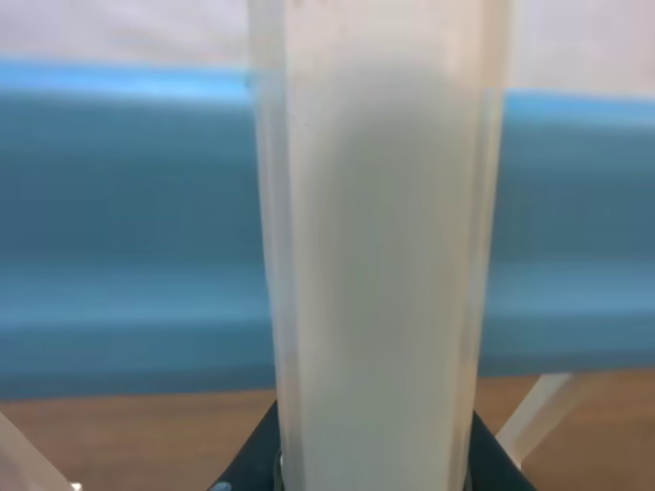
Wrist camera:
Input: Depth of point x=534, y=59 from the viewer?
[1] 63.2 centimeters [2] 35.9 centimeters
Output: [2]
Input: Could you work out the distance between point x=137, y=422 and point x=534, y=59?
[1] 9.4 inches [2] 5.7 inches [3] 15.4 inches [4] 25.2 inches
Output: [3]
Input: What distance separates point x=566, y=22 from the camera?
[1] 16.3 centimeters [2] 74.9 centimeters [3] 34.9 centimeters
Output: [3]
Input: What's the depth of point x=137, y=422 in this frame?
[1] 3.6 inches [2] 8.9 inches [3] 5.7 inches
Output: [1]
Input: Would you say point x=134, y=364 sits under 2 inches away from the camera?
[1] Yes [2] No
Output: [2]
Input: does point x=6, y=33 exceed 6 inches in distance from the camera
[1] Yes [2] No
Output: [1]
